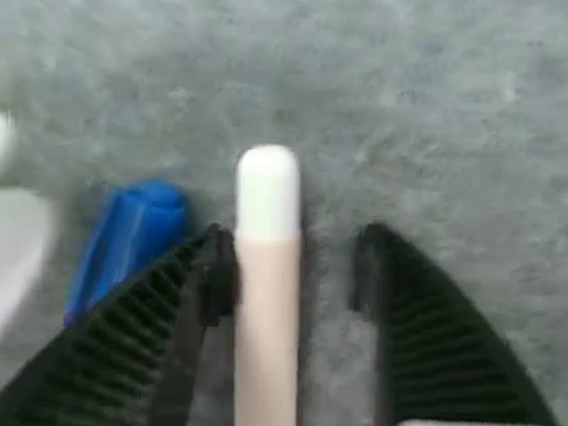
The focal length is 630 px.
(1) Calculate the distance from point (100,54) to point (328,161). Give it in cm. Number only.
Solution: 4.5
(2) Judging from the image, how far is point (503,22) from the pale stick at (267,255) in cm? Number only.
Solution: 5.6
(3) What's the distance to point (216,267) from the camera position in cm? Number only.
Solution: 10.8
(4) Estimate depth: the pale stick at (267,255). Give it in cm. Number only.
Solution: 11.1
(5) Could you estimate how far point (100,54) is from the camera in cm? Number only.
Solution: 11.0
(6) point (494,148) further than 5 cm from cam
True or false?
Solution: True.
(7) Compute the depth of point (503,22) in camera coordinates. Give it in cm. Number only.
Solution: 10.4
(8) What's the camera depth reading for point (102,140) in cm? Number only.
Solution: 11.5
